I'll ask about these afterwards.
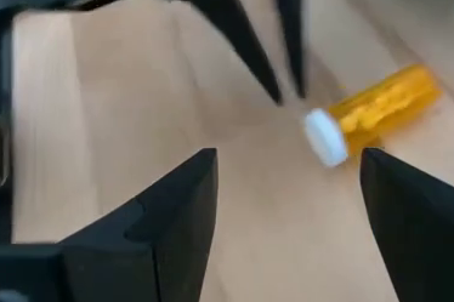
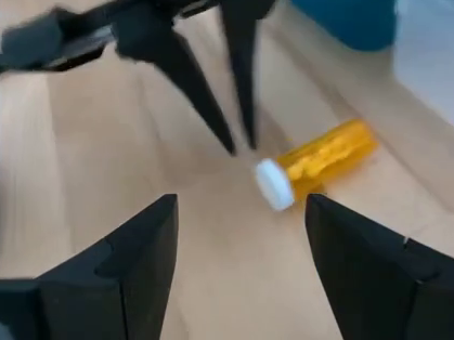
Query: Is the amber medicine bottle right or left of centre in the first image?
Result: right
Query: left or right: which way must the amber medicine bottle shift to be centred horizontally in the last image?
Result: left
